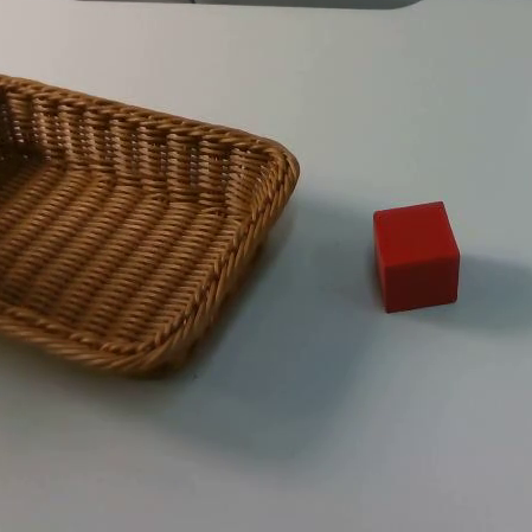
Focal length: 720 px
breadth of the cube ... 5.4 cm
